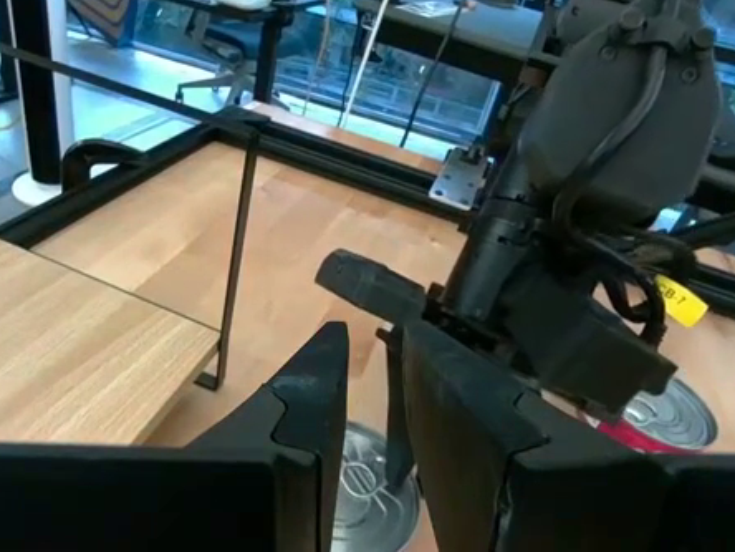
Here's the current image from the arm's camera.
The side of the gripper that the silver-lidded can at pixel (667, 425) is on is the right.
In the left-right direction, the short round silver-lidded tin at pixel (376, 516) is displaced from the claw by 1.7 centimetres to the right.
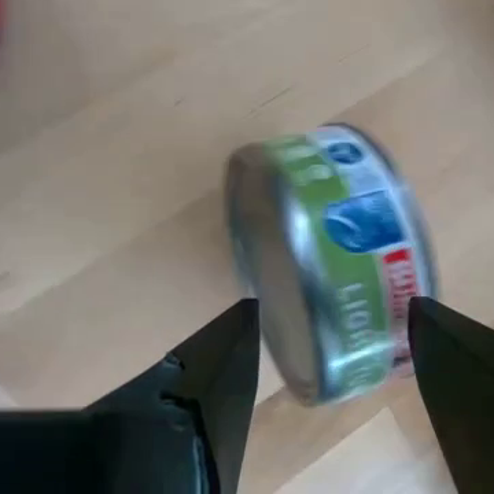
In the left-right direction, the silver-lidded can at pixel (334, 261) is displaced from the claw by 0.3 centimetres to the right.
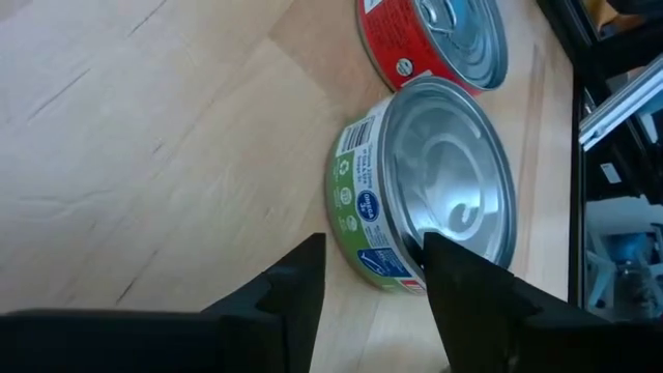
In the left-right direction, the red-sided can at pixel (438, 37) is displaced from the claw by 3.5 centimetres to the right.
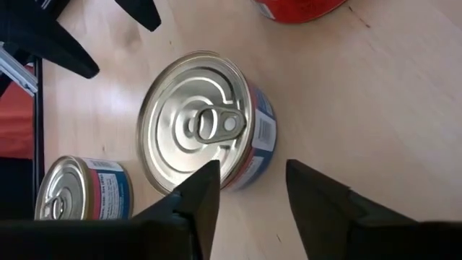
In the left-right direction, the red-labelled can at pixel (296, 16) is displaced from the claw by 3.2 centimetres to the right.
